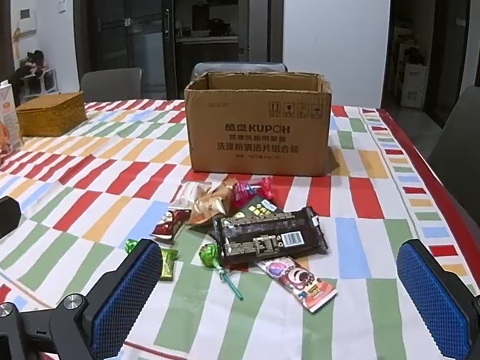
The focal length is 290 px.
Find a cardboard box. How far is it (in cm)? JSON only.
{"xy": [266, 124], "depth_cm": 44.0}
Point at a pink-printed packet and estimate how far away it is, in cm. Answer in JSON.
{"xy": [310, 291], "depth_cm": 26.5}
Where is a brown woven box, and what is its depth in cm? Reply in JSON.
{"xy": [48, 114], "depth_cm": 61.0}
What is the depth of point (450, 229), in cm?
35.3
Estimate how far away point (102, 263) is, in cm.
28.4
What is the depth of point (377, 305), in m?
0.254
